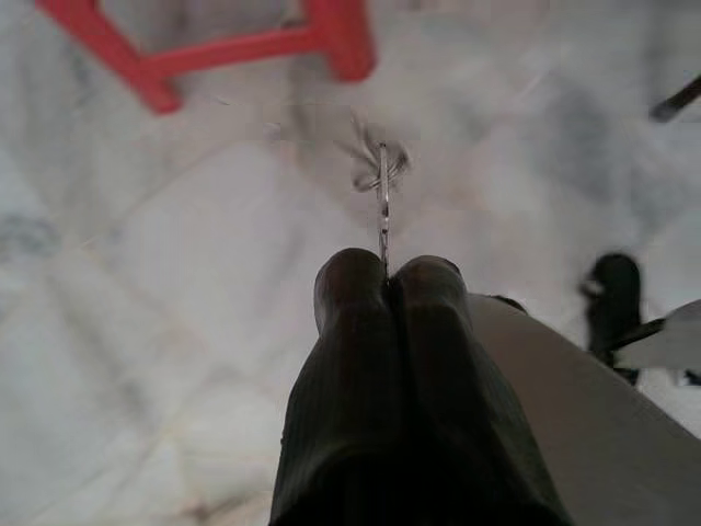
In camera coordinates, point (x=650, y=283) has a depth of 61.7 centimetres.
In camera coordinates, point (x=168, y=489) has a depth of 67.6 centimetres.
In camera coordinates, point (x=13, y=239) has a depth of 66.5 centimetres.
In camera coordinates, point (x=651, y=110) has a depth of 59.7 centimetres.
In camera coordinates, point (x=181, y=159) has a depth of 63.3 centimetres.
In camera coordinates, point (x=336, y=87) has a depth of 61.3 centimetres.
